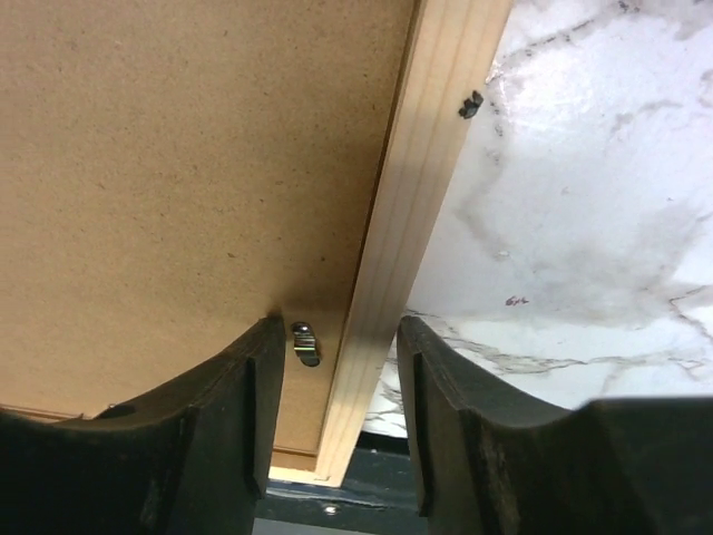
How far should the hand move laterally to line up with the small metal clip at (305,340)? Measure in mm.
13 mm left
